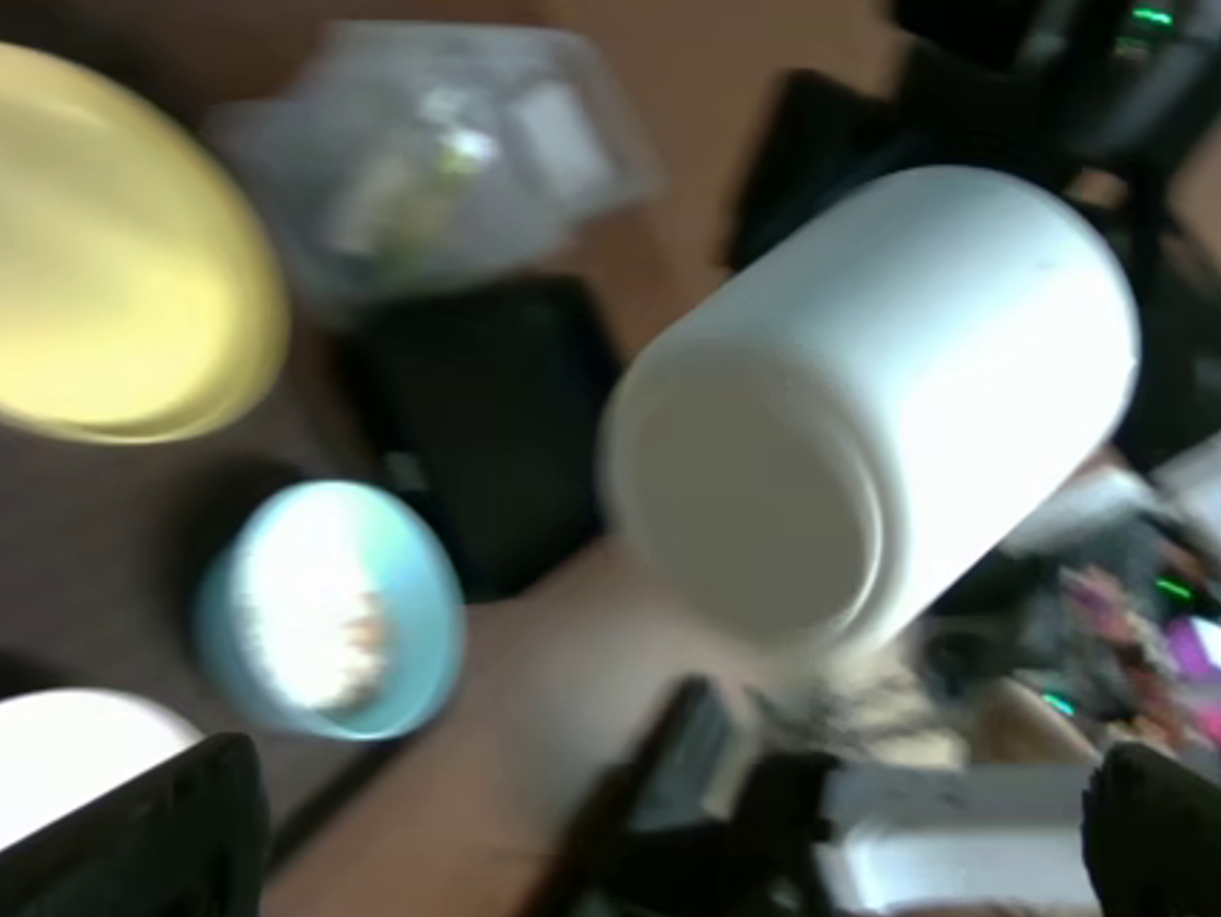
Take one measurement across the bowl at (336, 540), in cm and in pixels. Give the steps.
Real size ≈ 12.2 cm
Edge pixels: (197, 610), (461, 610)
Apparent size = 461 − 197 = 264 px
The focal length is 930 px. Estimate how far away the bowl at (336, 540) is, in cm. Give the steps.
Depth = focal length × real size / apparent size = 930 × 12.2 / 264 = 43.0 cm
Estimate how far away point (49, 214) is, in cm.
40.0
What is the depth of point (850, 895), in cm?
46.0
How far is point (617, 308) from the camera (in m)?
0.854
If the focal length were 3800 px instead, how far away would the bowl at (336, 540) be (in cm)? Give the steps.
Depth = focal length × real size / apparent size = 3800 × 12.2 / 264 = 175.6 cm
